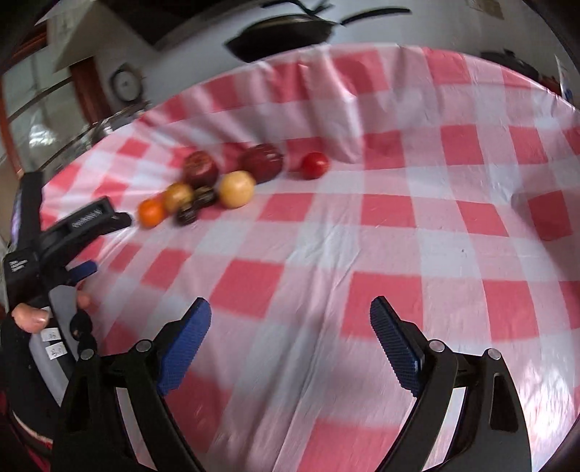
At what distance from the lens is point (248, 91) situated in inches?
10.01

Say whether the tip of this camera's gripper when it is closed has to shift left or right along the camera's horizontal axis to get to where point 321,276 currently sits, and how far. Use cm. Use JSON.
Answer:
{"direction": "right", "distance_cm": 2.2}

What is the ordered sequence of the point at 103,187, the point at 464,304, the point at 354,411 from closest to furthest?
the point at 354,411
the point at 464,304
the point at 103,187

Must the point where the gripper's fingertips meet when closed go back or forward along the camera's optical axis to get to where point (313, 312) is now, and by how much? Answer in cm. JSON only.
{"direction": "forward", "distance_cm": 2.2}

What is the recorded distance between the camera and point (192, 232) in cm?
26.1

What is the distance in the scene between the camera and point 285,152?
1.025 feet

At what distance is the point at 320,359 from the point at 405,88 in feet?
0.94

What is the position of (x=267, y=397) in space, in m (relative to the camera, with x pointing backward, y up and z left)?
(-0.111, -0.096, 0.015)

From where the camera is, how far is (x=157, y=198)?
32.7 centimetres

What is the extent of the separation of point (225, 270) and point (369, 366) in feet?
0.48

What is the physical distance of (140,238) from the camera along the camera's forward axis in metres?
0.29

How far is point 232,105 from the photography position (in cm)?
27.8

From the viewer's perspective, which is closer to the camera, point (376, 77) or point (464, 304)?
point (464, 304)

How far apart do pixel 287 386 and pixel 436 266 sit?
0.14 metres

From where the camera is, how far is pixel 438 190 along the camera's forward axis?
0.707 feet

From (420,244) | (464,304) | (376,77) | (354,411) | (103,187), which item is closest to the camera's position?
(354,411)

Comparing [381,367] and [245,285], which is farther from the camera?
[245,285]

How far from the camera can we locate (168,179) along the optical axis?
33.9 cm

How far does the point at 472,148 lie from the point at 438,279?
0.19m

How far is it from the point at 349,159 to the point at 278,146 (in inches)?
4.15

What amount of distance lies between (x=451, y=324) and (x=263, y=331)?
0.434 ft

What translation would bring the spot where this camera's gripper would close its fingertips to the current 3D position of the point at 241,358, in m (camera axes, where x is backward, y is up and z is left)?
(-0.005, -0.044, 0.035)

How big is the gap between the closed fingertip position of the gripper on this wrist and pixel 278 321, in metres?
0.03

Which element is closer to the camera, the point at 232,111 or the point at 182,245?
the point at 182,245

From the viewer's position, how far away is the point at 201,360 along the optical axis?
137mm

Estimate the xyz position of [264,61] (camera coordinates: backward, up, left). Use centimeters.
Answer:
(-22.0, 23.1, 3.5)

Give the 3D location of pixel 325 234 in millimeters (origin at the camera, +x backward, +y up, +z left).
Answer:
(-207, 6, -32)
